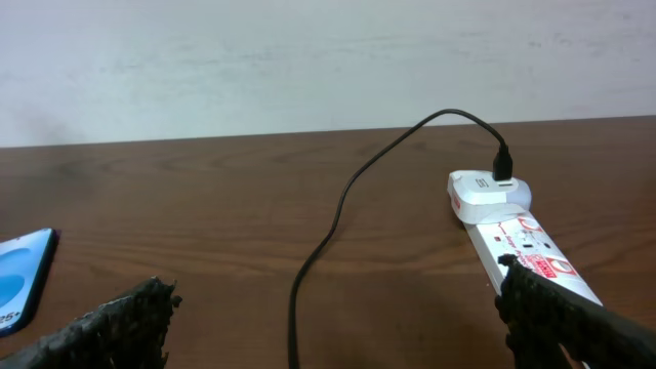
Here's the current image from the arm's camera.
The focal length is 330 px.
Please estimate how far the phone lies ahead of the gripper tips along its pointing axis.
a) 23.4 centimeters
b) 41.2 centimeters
a
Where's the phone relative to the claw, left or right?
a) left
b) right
a
